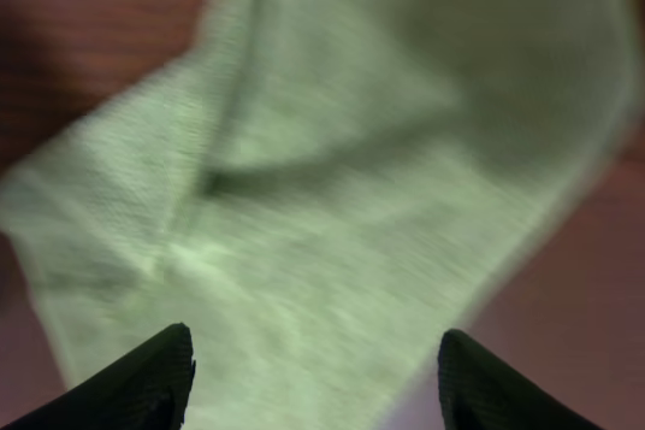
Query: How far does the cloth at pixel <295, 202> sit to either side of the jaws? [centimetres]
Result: 1.0 centimeters to the left
